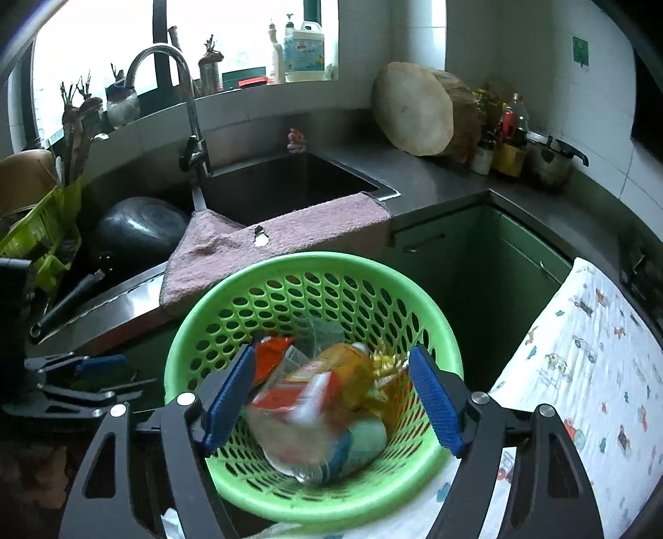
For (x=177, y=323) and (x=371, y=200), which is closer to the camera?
(x=177, y=323)

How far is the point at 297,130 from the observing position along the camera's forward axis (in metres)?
0.642

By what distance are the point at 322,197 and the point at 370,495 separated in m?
0.685

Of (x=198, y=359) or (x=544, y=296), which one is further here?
(x=544, y=296)

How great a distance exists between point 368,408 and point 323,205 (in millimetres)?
329

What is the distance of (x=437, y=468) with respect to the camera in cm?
14.3

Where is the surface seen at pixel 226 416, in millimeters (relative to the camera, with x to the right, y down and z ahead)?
(-36, 46, 74)

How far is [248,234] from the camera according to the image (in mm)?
374

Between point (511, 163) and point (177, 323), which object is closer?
point (177, 323)

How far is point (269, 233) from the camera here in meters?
0.375

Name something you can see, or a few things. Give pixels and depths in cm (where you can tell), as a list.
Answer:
- green basket (216,314): 25.7 cm
- blurred bottle (314,419)

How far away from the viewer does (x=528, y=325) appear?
0.558 m

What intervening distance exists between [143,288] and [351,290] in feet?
0.984

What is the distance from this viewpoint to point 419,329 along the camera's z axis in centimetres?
25.0

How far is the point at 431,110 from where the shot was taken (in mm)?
531

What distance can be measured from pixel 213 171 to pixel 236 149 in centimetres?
9.8

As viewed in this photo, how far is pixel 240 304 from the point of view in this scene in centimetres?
28.7

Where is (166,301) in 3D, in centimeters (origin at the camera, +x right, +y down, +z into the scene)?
(-21.3, 2.5, 28.2)
